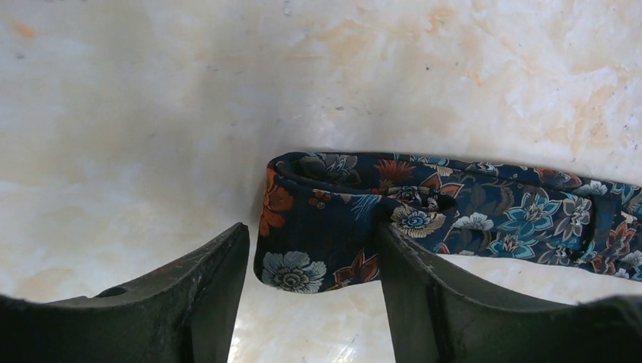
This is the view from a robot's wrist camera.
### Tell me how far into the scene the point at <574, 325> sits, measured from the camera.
4 centimetres

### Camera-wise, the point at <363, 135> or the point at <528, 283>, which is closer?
the point at <363, 135>

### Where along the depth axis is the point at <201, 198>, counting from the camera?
15 centimetres

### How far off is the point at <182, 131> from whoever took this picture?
14 centimetres

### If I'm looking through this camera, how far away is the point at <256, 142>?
15 centimetres

